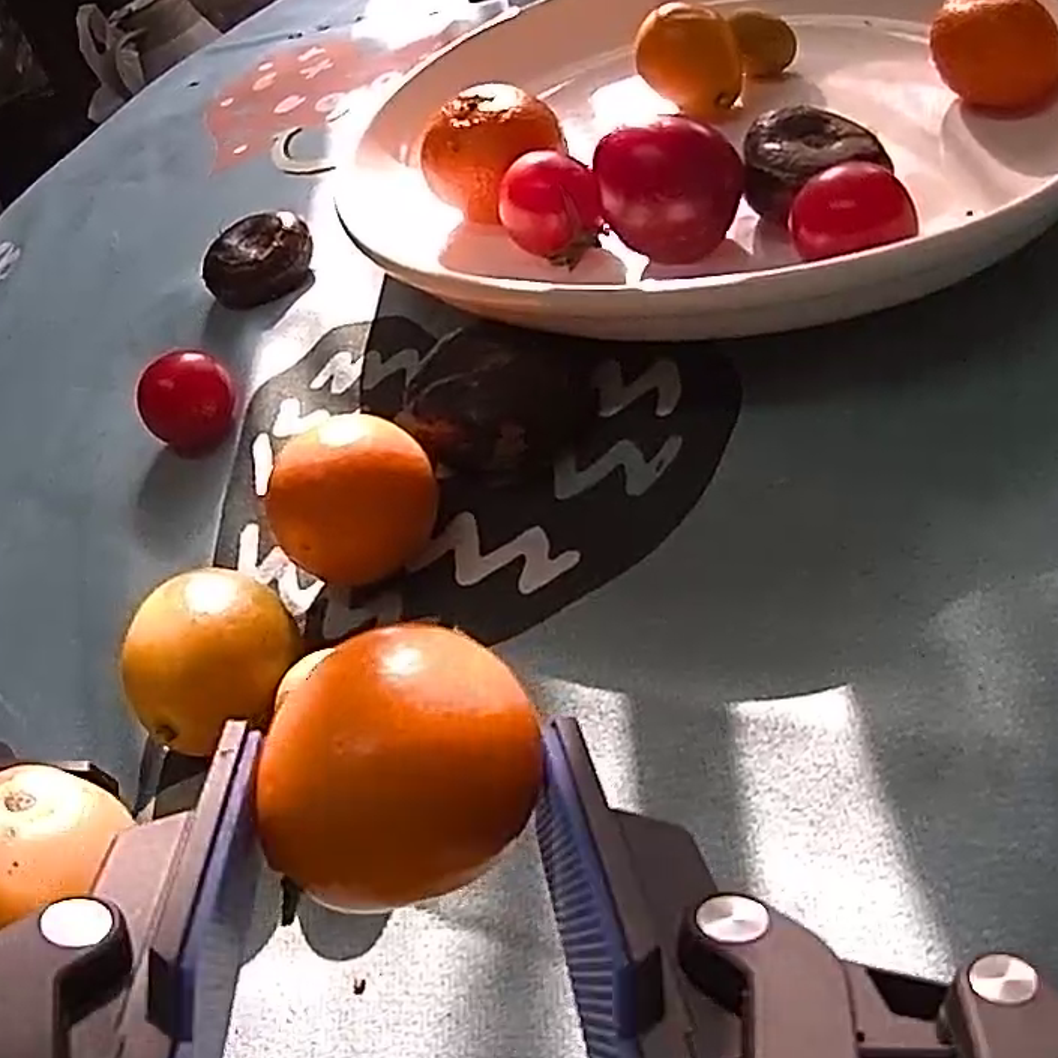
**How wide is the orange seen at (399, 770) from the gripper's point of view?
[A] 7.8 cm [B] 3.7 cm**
B

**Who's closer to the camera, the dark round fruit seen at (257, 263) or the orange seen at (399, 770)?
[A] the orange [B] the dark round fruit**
A

